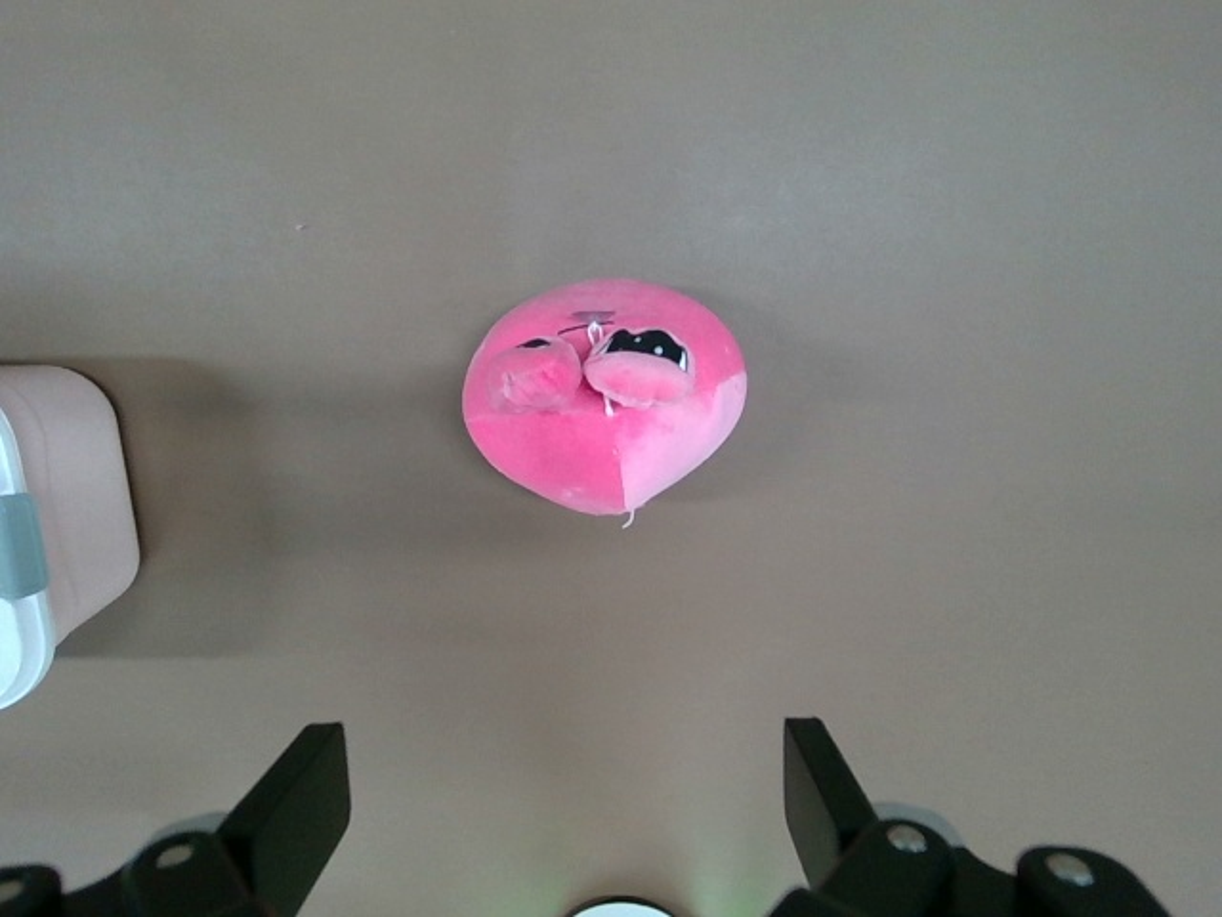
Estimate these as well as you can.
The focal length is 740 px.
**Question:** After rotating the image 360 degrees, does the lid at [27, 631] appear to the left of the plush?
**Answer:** Yes.

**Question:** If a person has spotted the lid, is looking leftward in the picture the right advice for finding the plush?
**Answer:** No.

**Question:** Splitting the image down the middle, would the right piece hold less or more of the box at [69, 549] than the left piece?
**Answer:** Less.

